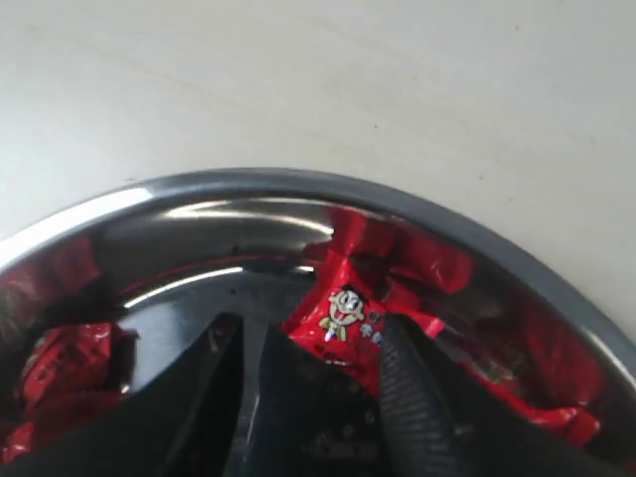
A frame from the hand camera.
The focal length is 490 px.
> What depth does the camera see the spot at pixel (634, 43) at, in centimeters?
Roughly 18 cm from the viewpoint.
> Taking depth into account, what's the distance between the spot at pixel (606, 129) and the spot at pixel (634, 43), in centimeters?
4 cm or so.
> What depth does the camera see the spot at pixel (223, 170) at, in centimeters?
Somewhere near 14 cm.
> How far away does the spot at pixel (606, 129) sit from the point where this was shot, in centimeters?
17 cm from the camera.
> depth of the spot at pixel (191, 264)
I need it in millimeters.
The spot at pixel (191, 264) sits about 159 mm away.
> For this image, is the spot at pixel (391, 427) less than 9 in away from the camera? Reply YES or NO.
YES
